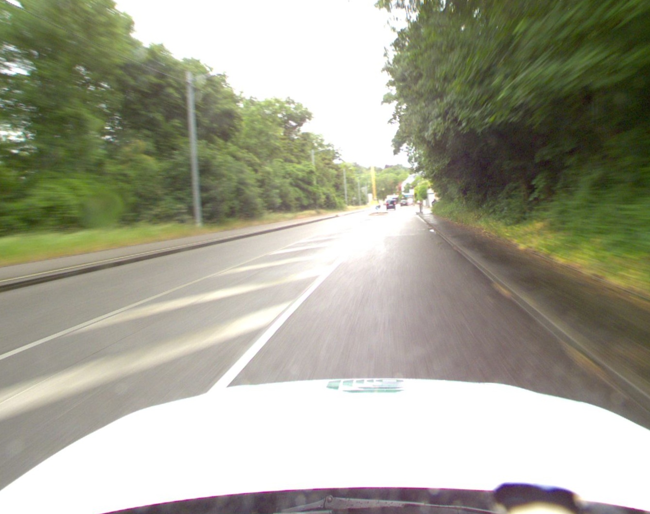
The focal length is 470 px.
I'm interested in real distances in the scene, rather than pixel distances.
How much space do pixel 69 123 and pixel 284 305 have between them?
21729 millimetres

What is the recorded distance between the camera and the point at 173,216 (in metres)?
26.4

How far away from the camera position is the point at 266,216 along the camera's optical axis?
4058cm

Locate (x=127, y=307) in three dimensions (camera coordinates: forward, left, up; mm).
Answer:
(7445, 2924, -717)

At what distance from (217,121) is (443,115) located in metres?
20.4

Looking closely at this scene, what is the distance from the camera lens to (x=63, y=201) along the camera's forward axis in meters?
19.4

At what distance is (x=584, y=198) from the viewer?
424 inches

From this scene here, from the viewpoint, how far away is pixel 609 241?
7.36 metres

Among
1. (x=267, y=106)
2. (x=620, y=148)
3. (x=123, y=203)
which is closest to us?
(x=620, y=148)

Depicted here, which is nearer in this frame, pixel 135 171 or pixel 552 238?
pixel 552 238

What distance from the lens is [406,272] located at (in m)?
10.1

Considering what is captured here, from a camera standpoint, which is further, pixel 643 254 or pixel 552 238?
pixel 552 238

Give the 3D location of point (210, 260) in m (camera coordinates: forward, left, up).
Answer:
(13.43, 3.11, -0.04)

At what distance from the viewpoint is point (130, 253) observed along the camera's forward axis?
15.5 metres

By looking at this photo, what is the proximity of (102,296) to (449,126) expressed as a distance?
44.3 feet

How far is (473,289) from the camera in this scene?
8.03 m

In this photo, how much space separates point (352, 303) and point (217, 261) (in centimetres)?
679

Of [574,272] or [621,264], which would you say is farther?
[574,272]

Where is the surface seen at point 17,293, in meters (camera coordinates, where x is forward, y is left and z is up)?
(9.33, 5.64, -0.61)

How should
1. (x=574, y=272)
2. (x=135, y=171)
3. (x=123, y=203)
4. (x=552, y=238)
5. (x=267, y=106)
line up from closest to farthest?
(x=574, y=272)
(x=552, y=238)
(x=123, y=203)
(x=135, y=171)
(x=267, y=106)

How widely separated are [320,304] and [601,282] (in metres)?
4.36

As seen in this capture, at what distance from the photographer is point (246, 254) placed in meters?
15.2

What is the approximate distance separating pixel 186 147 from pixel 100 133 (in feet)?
15.5
